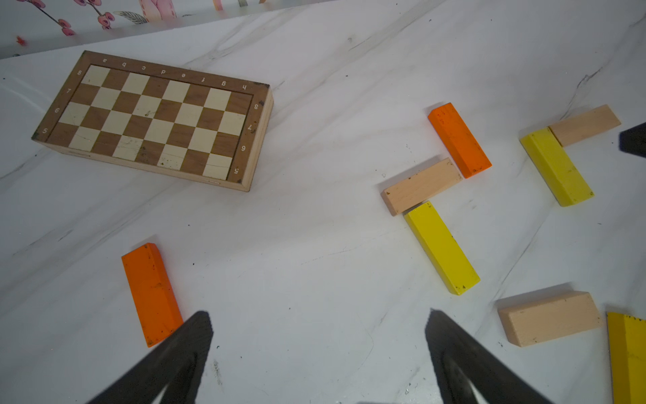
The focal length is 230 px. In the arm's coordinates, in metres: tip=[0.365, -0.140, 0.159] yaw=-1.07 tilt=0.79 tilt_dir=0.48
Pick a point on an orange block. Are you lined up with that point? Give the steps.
Orange block: at (150, 290)
Where the gripper would land if it went straight down: (318, 296)
Offset right in the picture ≈ -0.165 m
Offset up in the picture ≈ 0.007 m
Picture right, in the arm's axes = (cos(yaw), sin(yaw)) = (cos(-1.07), sin(-1.07)) = (0.480, -0.877)
Picture up, in the arm's axes = (-sin(yaw), cos(yaw)) = (0.877, 0.480)
Move = offset right * picture right + offset up * picture up = -0.165 * (0.480, -0.877) + 0.007 * (0.877, 0.480) = (-0.073, 0.148) m
New position = tip + move = (0.365, -0.140) + (-0.073, 0.148) = (0.292, 0.008) m
Distance to move = sqrt((-0.073)^2 + 0.148^2) = 0.165 m
Lined up (within 0.02 m)? 0.165 >= 0.02, so no
